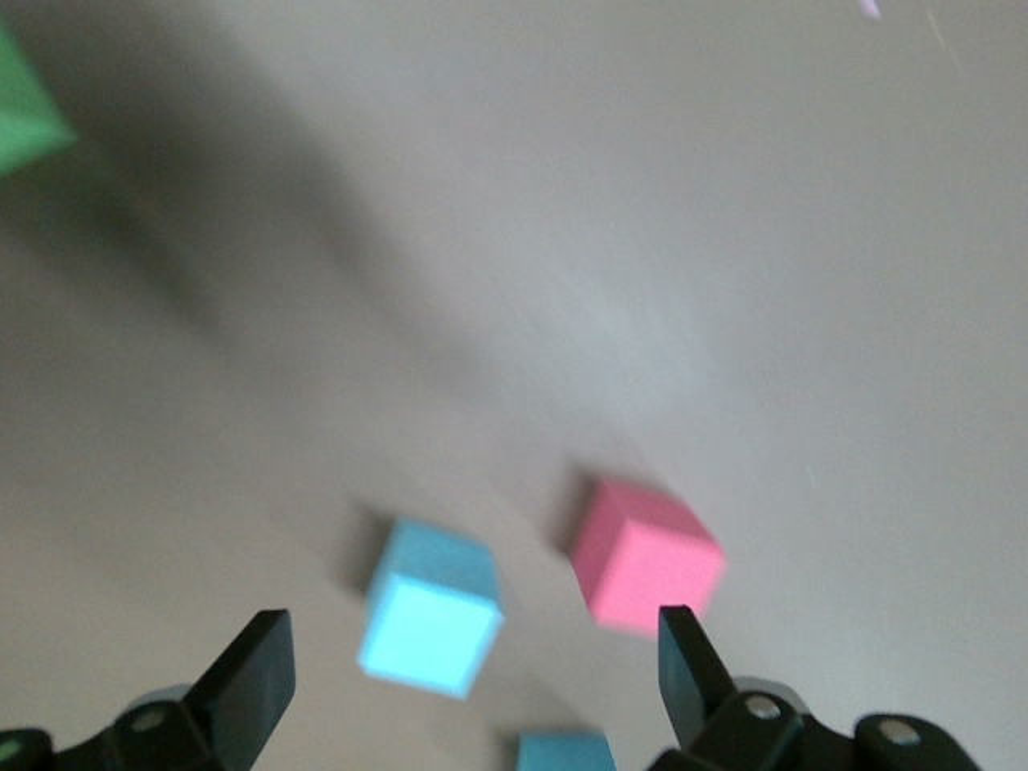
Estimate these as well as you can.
Prompt: Does the width of the deep pink block at (644,554) fall short of 0.039 m?
A. Yes B. No
Response: B

Prompt: Going by the picture alone, is the light blue block at (434,595) up or down from the green block at (34,129)? Select one.
A. up B. down
Response: B

Prompt: what move in the camera's directions, left/right, up/down and forward/back, gets the light blue block at (434,595) to where the deep pink block at (644,554) is?
A. 0.11 m to the left; 0.02 m up; 0.01 m forward B. 0.11 m to the right; 0.02 m up; 0.01 m forward
Response: B

Prompt: To get the green block at (34,129) over to the deep pink block at (644,554), would it have to go right or left in the image?
A. left B. right
Response: B

